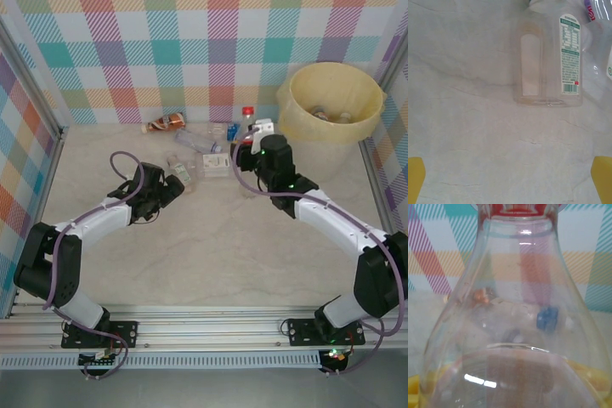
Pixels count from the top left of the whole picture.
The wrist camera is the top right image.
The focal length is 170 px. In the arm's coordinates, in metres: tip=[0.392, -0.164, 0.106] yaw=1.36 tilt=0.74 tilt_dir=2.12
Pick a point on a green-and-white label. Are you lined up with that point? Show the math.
Green-and-white label: pixel (570, 59)
Where the gripper would land, going straight down: (459, 140)
Offset right in the image: about 0.085 m
Offset up in the image: about 0.077 m
Image right, in the arm's axes = (cos(yaw), sin(yaw)) = (cos(1.36), sin(1.36)) = (0.209, 0.978)
Image up, in the arm's axes = (-sin(yaw), cos(yaw)) = (-0.978, 0.209)
Move = offset right * image right + offset up * image up = 0.085 * (0.209, 0.978) + 0.077 * (-0.978, 0.209) = (-0.058, 0.099) m
New position = tip + move = (0.392, -0.164) + (-0.058, 0.099) = (0.334, -0.065) m
Distance to move = sqrt((-0.058)^2 + 0.099^2) = 0.115 m
Lined up (within 0.02 m)? 0.115 >= 0.02, so no
